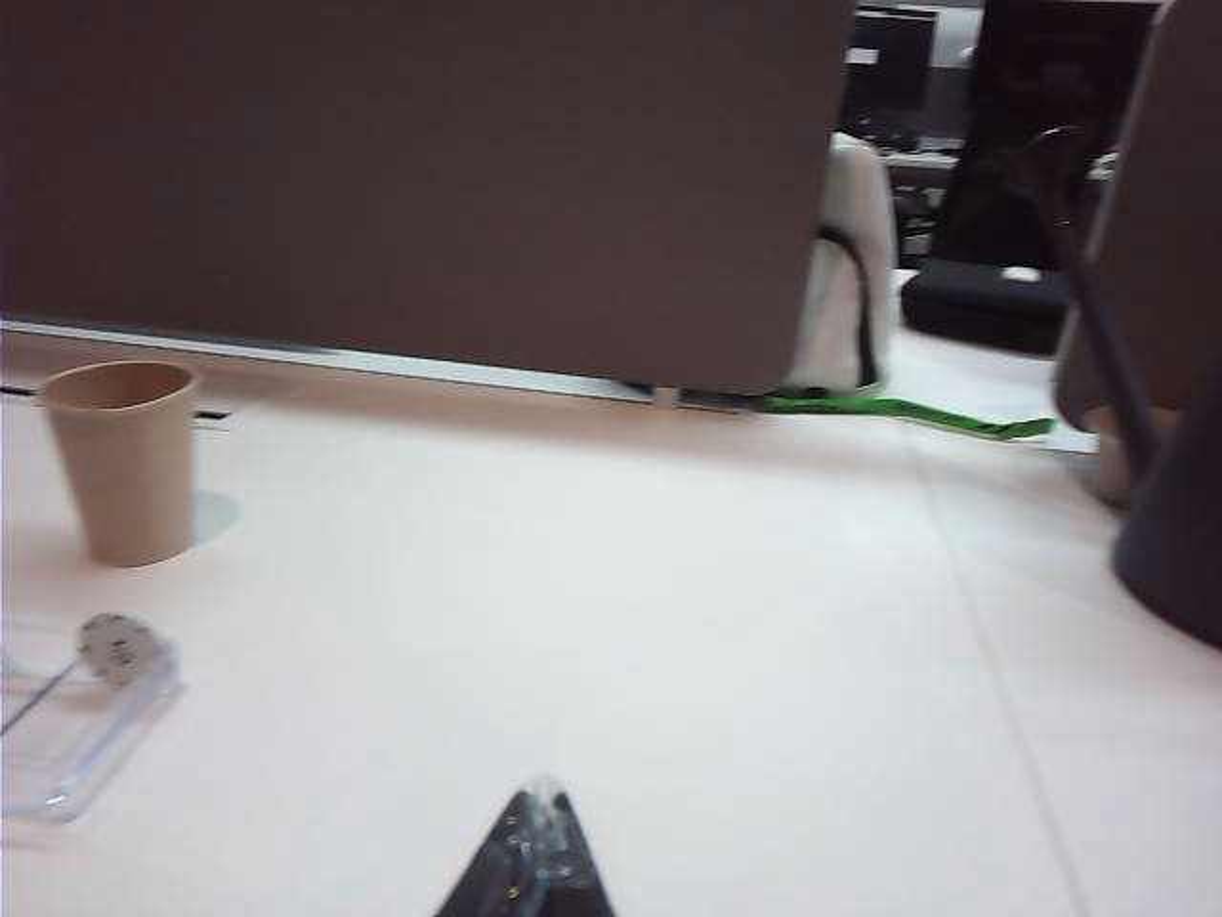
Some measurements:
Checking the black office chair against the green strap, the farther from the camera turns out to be the black office chair.
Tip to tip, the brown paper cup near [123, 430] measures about 4.4 inches.
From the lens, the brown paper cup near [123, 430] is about 16.7 inches away.
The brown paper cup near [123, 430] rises 3.6 inches from the table.
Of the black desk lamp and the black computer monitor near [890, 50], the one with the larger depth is the black computer monitor.
